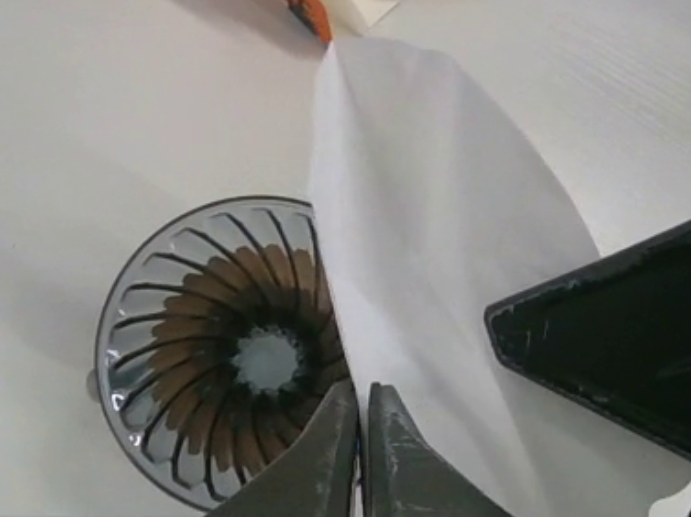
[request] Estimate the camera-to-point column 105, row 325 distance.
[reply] Roughly 0.240 metres from the viewpoint.
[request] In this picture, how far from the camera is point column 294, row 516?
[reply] It's roughly 0.079 metres from the lens.
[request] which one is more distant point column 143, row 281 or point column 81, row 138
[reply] Point column 81, row 138, it's more distant.
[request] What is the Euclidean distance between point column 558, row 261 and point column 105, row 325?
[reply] About 0.154 metres.
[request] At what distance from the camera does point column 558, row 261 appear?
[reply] Estimated at 0.154 metres.
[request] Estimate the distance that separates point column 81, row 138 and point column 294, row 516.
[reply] roughly 0.381 metres
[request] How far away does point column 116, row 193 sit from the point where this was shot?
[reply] 0.413 metres or so.
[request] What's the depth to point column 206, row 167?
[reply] It's roughly 0.419 metres from the lens.
